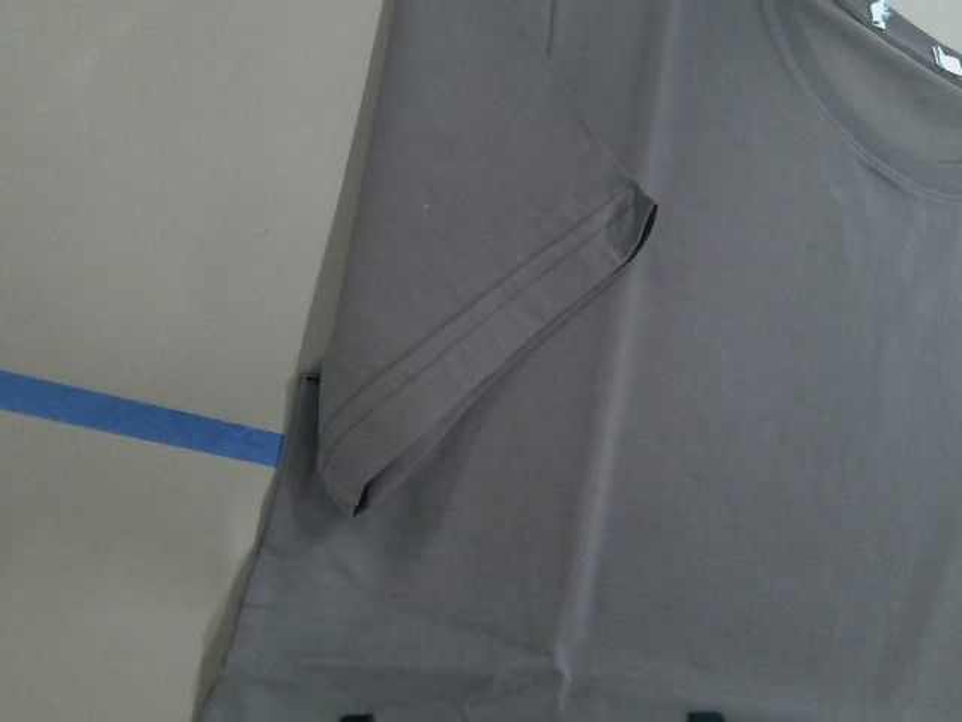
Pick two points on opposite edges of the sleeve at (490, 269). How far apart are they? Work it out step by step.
Actual size ≈ 9.4 cm
Endpoints: (350, 242), (596, 291)
Size in the image = √((596 − 350)² + (291 − 242)²) = 251 px
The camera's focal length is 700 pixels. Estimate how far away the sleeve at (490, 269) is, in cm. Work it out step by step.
Depth = focal length × actual size ÷ size in the image = 700 × 9.4 ÷ 251 = 26.2 cm
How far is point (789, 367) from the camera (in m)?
0.30
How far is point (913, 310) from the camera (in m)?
0.34
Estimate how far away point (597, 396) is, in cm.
25.8
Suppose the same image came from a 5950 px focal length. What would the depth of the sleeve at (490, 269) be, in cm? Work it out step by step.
Depth = focal length × actual size ÷ size in the image = 5950 × 9.4 ÷ 251 = 222.8 cm
